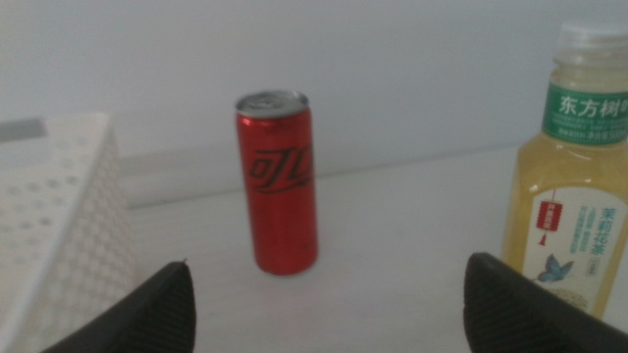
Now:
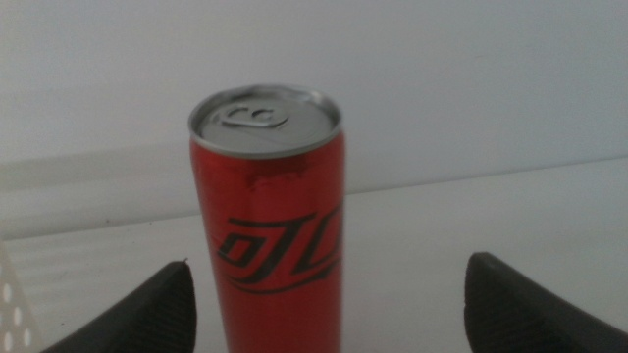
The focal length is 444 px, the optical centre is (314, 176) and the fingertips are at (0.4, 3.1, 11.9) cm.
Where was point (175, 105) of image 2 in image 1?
[220, 119]
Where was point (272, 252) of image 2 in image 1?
[276, 168]
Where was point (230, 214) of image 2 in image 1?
[255, 148]
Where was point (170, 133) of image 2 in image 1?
[218, 137]
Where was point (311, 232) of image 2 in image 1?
[295, 158]
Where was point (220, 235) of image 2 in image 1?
[250, 164]
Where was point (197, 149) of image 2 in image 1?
[239, 117]
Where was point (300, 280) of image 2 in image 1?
[291, 184]
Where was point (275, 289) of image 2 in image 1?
[278, 189]
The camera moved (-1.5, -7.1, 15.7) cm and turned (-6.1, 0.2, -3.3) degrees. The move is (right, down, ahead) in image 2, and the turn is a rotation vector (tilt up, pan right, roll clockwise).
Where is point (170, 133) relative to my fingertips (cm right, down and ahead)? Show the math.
Same point in image 1: (218, 137)
Lens distortion: small
With the camera's turn undone = (218, 137) rotated by (6.1, -0.2, 3.3) degrees = (219, 83)
Parallax in y = 83 − 133 = -50 px
Pixels from centre = 83 − 176 = -93 px
Depth = (focal length × move down − pixels from centre × move ahead) ÷ parallax = (444 × (-7.1) − (-93) × 15.7) ÷ (-50) = (-3152.4 − (-1460.1)) ÷ (-50) = -1692.3 ÷ (-50) = 33.8 cm
Right of the camera = (x − centre x) × depth ÷ focal length = (170 − 314) × 33.8 ÷ 444 = -11.0 cm
Down from the camera = (y − centre y) × depth ÷ focal length = (133 − 176) × 33.8 ÷ 444 = -3.3 cm
From the fingertips = (right, down, depth) − fingertips = (-11.0, -3.3, 33.8) − (0.4, 3.1, 11.9) = (-11.4, -6.4, 21.9) cm
If I closed now, would that point be between the fingertips? no
